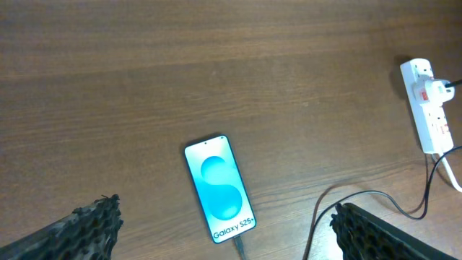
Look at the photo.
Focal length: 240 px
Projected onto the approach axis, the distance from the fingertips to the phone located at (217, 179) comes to 229 mm.
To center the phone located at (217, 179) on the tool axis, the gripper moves 21 mm to the left and 161 mm down.
